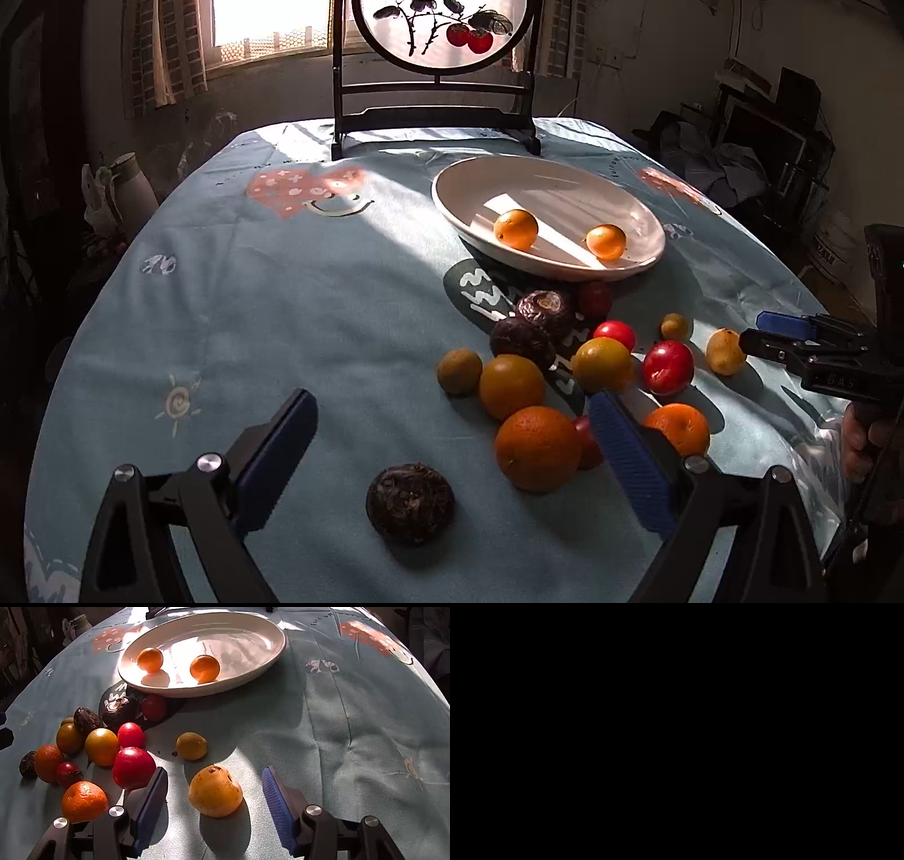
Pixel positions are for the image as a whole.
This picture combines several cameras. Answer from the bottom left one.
(1) 5.5 cm wide hole, the spotted yellow fruit at (215, 790) pass or not
Solution: yes
(2) Tell me the distance between the camera and the spotted yellow fruit at (215, 790).
Solution: 13.2 cm
(3) Please tell me the depth of the light blue patterned cloth at (369, 718) as seen from the camera.
Solution: 17.2 cm
